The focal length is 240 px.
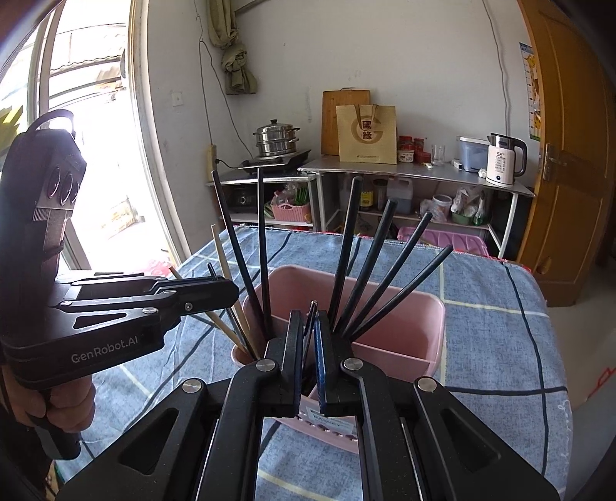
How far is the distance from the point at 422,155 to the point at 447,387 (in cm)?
128.0

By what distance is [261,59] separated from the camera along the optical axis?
1212mm

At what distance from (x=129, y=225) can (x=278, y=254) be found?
397.7 cm

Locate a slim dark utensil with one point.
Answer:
(311, 315)

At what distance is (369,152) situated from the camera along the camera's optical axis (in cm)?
112.5

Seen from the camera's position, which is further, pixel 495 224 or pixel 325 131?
pixel 325 131

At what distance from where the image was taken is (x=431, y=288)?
0.35 meters

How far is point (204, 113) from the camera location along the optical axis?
1.18m

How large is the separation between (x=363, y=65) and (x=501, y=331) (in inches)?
59.49

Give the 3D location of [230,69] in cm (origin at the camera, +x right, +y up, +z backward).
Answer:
(-52.5, 131.4, -119.7)

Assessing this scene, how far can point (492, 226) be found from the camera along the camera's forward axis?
3.529ft

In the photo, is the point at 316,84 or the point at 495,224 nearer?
the point at 495,224

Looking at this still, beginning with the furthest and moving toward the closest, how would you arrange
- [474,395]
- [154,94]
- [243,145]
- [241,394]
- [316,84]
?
[243,145]
[316,84]
[154,94]
[474,395]
[241,394]

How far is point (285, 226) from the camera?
4.588 ft

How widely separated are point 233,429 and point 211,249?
554mm

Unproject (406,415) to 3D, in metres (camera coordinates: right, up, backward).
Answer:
(0.033, -0.051, -0.061)

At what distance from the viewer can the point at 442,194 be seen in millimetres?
1274

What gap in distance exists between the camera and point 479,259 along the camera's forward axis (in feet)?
1.27
